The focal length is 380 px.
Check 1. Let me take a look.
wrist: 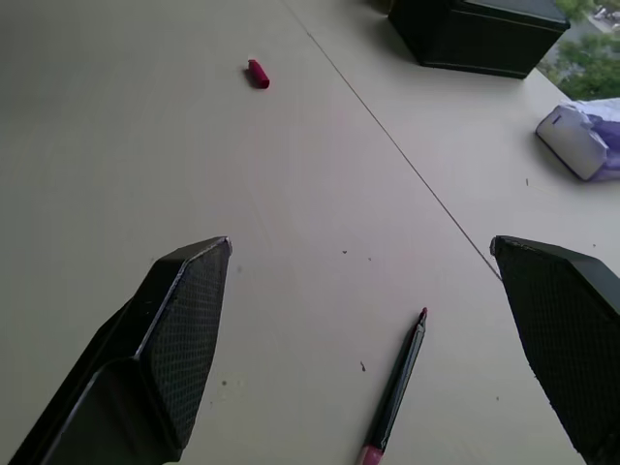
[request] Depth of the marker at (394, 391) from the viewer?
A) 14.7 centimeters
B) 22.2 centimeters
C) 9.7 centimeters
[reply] B
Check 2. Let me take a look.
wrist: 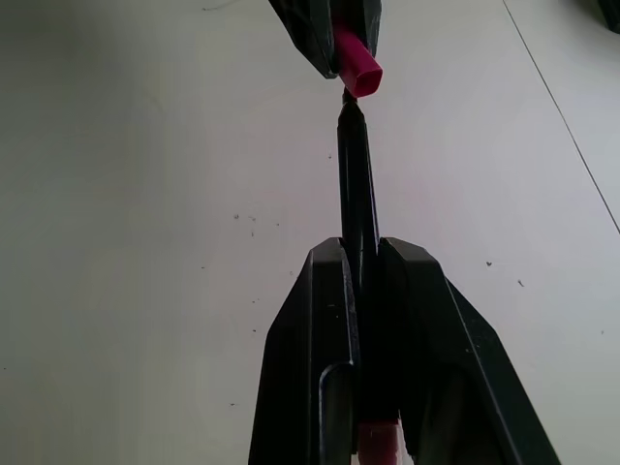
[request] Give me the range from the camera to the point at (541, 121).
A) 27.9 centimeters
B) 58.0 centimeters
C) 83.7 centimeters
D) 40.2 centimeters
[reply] A
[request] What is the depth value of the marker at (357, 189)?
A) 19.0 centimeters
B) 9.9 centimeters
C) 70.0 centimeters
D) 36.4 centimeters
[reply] B
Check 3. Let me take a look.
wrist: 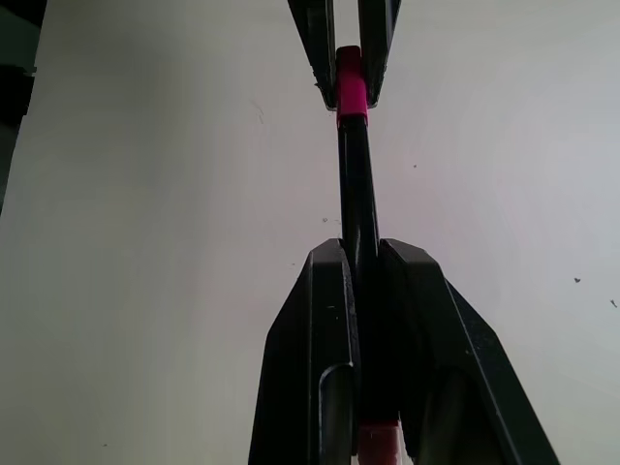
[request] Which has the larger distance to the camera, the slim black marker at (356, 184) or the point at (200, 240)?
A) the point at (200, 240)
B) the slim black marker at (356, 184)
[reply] A
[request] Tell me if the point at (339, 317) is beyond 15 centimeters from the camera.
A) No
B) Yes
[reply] A
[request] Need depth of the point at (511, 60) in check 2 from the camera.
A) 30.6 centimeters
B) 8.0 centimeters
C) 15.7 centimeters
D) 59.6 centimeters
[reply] A
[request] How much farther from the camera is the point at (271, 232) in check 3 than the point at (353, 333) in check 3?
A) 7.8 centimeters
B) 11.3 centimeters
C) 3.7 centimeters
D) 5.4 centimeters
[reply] B
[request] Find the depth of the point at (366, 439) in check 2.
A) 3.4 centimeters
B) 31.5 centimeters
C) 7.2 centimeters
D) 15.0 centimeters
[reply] C
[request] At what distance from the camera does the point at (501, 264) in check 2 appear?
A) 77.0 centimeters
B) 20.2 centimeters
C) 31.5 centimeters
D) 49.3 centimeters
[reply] B
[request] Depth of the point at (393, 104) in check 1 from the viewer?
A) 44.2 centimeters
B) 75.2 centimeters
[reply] A
